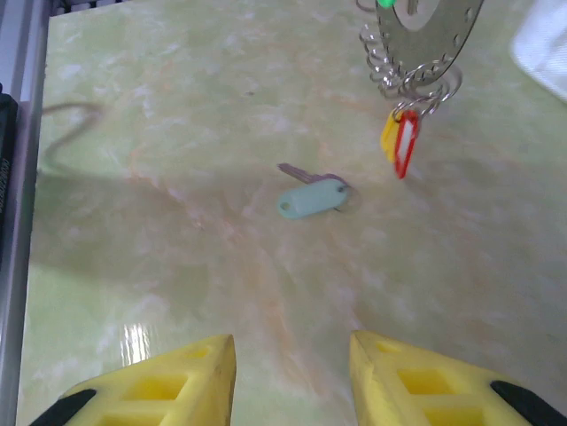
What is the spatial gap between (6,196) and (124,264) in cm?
11.6

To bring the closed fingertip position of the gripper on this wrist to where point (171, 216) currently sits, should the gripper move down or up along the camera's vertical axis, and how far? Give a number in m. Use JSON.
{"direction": "up", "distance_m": 0.034}

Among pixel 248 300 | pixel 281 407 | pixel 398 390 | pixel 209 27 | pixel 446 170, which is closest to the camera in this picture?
pixel 398 390

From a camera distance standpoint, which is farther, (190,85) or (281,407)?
(190,85)

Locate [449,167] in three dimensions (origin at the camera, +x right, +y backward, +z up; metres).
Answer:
(0.119, -0.249, 0.034)

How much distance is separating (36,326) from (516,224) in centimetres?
30.9

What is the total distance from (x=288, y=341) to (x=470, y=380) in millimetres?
142

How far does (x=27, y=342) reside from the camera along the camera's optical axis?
0.202 meters

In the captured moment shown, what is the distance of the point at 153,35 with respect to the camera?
0.341m

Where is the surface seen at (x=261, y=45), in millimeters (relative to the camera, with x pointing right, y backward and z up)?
(-23, -325, 159)

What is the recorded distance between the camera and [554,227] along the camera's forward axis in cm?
22.2

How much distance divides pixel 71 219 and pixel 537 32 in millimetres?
383

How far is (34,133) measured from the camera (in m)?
0.285

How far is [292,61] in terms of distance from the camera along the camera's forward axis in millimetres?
312

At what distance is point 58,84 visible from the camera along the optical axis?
1.025 feet

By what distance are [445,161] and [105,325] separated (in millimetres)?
252

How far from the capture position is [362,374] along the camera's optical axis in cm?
8.0

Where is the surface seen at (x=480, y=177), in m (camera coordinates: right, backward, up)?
(0.138, -0.243, 0.025)

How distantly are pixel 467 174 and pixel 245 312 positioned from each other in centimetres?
18.1

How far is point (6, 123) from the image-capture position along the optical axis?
0.280 metres

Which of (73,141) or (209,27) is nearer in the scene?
(73,141)

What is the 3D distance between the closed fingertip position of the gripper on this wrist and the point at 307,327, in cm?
11.1

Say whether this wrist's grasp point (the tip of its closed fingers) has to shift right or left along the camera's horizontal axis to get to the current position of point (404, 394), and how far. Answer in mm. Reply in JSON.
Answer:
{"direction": "right", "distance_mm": 19}

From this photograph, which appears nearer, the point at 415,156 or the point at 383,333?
the point at 383,333

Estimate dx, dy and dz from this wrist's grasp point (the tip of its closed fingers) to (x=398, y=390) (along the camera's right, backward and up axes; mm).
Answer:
(19, 31, 4)

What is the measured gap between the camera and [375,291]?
208mm

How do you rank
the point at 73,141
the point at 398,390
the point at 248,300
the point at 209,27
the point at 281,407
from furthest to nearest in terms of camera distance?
the point at 209,27, the point at 73,141, the point at 248,300, the point at 281,407, the point at 398,390
